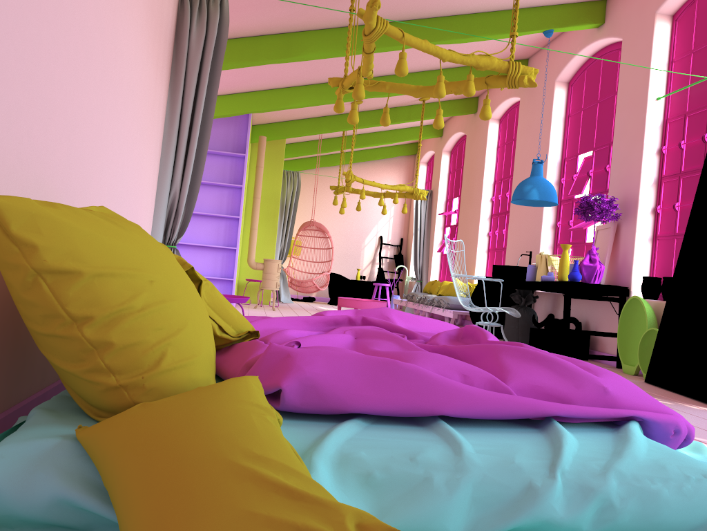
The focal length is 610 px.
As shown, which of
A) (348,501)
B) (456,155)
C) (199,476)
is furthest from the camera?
(456,155)

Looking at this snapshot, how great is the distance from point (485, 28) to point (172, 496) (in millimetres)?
6768

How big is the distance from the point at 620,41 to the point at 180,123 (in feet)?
17.2

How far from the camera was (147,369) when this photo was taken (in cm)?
154

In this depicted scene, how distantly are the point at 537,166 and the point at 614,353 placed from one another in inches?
87.8

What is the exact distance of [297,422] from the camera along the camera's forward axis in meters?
1.74

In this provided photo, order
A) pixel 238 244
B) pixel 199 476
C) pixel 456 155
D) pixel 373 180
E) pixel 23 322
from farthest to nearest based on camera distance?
pixel 373 180 → pixel 456 155 → pixel 238 244 → pixel 23 322 → pixel 199 476

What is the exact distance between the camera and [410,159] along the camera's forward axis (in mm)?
15225

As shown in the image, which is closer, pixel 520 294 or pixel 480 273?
pixel 520 294

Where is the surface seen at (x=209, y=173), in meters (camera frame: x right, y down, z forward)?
(-2.20, -1.51, 9.35)

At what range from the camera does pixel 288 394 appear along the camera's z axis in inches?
67.6

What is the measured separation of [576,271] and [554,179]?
2459mm

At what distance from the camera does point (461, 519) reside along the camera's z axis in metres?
1.49

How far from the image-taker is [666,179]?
19.9 ft

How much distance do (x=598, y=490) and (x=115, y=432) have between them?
1196mm

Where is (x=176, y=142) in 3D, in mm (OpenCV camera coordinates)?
(-1334, -982, 4614)

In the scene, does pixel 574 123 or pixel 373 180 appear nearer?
pixel 574 123

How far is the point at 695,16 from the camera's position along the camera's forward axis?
5882 mm

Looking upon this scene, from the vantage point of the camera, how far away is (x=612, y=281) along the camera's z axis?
6.44m

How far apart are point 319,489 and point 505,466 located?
0.62 m

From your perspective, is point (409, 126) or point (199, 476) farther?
point (409, 126)

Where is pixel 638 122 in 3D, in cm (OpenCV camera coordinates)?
(291, -154, 626)

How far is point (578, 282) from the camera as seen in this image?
6006 millimetres
